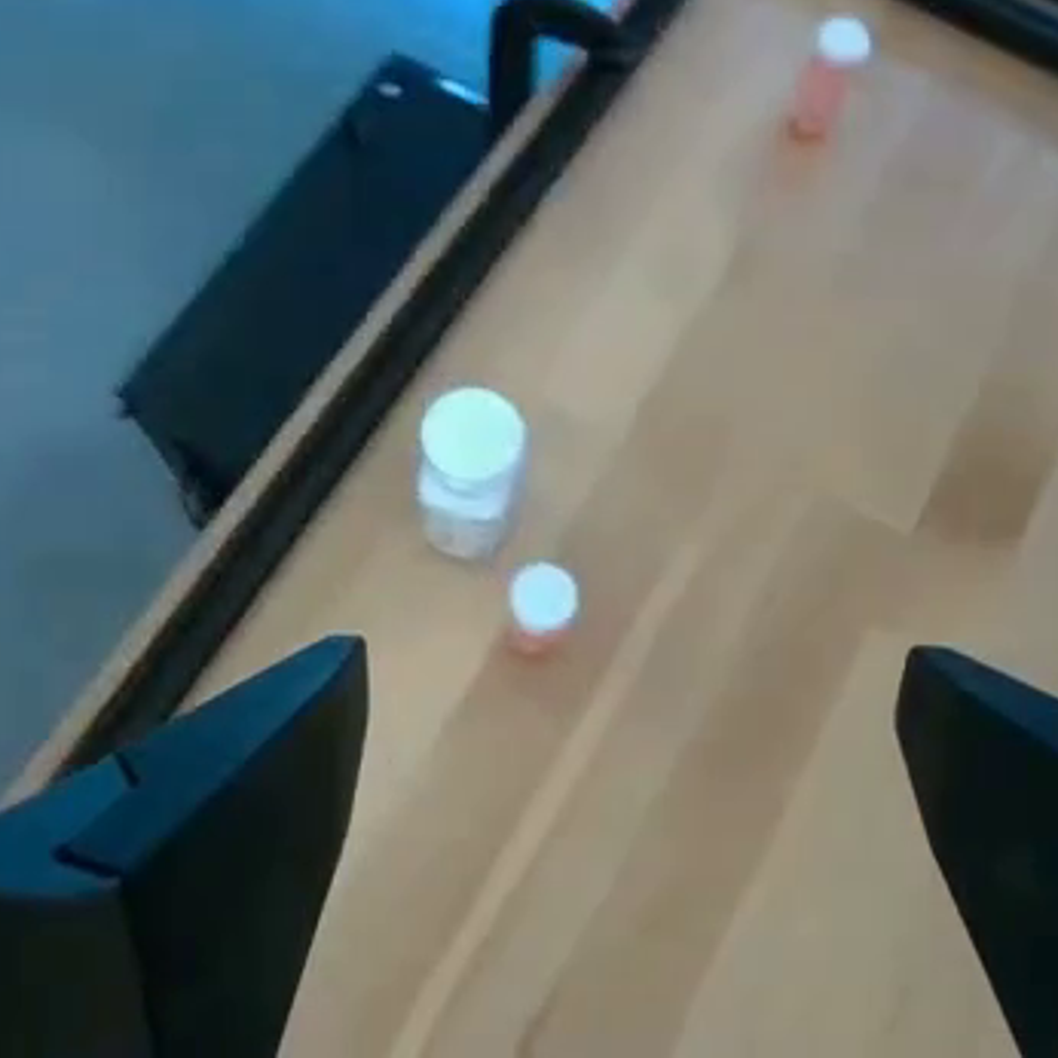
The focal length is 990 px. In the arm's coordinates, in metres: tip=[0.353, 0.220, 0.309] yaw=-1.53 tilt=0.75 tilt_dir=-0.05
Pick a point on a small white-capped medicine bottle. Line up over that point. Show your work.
Small white-capped medicine bottle: pixel (466, 475)
Where the gripper would land: (512, 869)
Error right in the picture ≈ -0.024 m
Error up in the picture ≈ 0.135 m
Picture right, in the arm's axes = (cos(yaw), sin(yaw)) = (cos(-1.53), sin(-1.53)) = (0.041, -0.999)
Picture up, in the arm's axes = (-sin(yaw), cos(yaw)) = (0.999, 0.041)
Move = error right · picture right + error up · picture up = -0.024 · (0.041, -0.999) + 0.135 · (0.999, 0.041) = (0.134, 0.030) m
New position = tip + move = (0.353, 0.220) + (0.134, 0.030) = (0.487, 0.250) m
Distance to move = √(0.134² + 0.030²) = 0.137 m
Already lined up (within 0.02 m)? 0.137 ≥ 0.02, so no
